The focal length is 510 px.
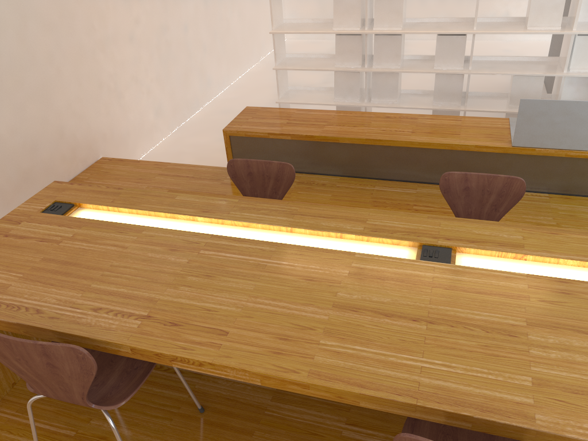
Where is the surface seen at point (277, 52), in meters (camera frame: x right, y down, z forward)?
(-0.16, -1.60, 4.86)

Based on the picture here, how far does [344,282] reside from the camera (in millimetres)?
1479

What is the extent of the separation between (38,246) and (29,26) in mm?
2648

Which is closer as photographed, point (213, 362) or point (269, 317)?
point (213, 362)

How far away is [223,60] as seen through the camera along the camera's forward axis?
670 centimetres

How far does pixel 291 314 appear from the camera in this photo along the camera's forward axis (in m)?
1.38

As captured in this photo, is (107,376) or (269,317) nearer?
(269,317)

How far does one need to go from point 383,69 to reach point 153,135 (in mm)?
2449

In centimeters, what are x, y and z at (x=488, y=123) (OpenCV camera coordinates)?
(144, -72, 378)

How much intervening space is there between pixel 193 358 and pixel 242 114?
129 inches

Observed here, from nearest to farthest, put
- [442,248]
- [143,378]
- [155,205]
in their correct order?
[143,378], [442,248], [155,205]

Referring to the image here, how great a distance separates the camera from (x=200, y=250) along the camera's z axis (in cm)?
166

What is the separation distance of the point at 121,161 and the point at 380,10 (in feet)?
8.52

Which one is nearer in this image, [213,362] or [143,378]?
[213,362]

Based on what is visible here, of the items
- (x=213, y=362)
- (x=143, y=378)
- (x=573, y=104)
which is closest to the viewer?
(x=213, y=362)

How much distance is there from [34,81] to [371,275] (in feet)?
11.0

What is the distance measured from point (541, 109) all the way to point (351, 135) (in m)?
1.27

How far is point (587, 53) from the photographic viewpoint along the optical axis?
13.4 ft

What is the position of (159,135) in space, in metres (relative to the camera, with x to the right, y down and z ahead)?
(-1.43, -0.91, 5.45)

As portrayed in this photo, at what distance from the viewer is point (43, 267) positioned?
1642mm

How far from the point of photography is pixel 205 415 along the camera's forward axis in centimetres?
184

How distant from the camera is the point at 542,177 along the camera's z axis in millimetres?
3492

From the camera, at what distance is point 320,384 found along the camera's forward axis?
1.18 meters
